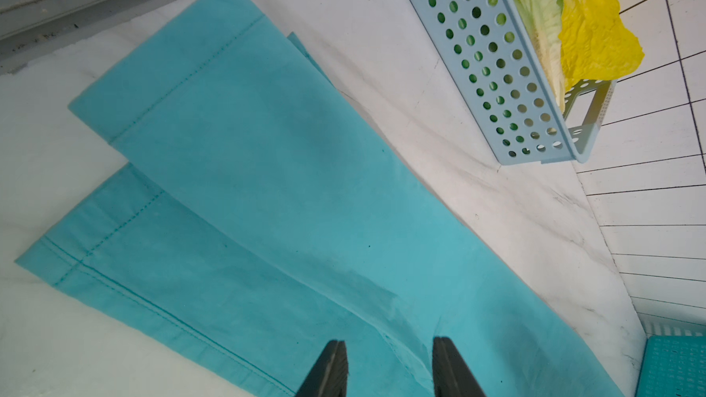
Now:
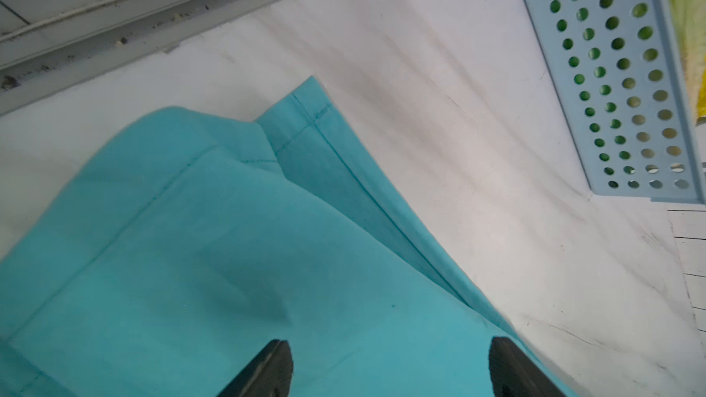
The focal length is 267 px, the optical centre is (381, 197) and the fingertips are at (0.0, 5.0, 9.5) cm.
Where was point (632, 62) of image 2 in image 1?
[498, 45]
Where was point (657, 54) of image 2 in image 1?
[514, 36]
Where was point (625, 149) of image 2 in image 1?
[513, 121]
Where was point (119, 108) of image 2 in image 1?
out of view
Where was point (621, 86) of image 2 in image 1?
[496, 66]
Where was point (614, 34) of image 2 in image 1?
[480, 22]
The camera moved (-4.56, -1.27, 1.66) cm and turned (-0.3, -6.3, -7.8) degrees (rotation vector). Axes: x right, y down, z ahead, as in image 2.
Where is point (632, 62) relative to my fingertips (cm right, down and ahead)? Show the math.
Same point in image 1: (498, 45)
Lens distortion: small
Corrected for the turn = (498, 45) rotated by (0.3, 6.3, 7.8) degrees = (557, 54)
Disparity in x = 557 - 632 = -75 px
Pixels from centre = 557 - 381 = 176 px
Depth = (focal length · move right - pixels from centre · move ahead) / disparity = (267 · (-4.56) - 176 · 1.66) / (-75) = (-1217.52 - 292.16) / (-75) = -1509.68 / (-75) = 20.1 cm
Right of the camera ≈ 18.9 cm
Down from the camera ≈ -9.6 cm
From the fingertips = (right, down, depth) - fingertips = (18.9, -9.6, 20.1) - (0.0, 5.0, 9.5) = (18.9, -14.6, 10.6) cm
Between the fingers? no
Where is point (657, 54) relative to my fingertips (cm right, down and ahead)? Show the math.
Same point in image 1: (514, 36)
Lens distortion: small
Corrected for the turn = (514, 36) rotated by (0.3, 6.3, 7.8) degrees = (576, 46)
Disparity in x = 576 - 657 = -81 px
Pixels from centre = 576 - 381 = 195 px
Depth = (focal length · move right - pixels from centre · move ahead) / disparity = (267 · (-4.56) - 195 · 1.66) / (-81) = (-1217.52 - 323.7) / (-81) = -1541.22 / (-81) = 19.0 cm
Right of the camera ≈ 19.7 cm
Down from the camera ≈ -9.6 cm
From the fingertips = (right, down, depth) - fingertips = (19.7, -9.6, 19.0) - (0.0, 5.0, 9.5) = (19.7, -14.6, 9.5) cm
Between the fingers? no
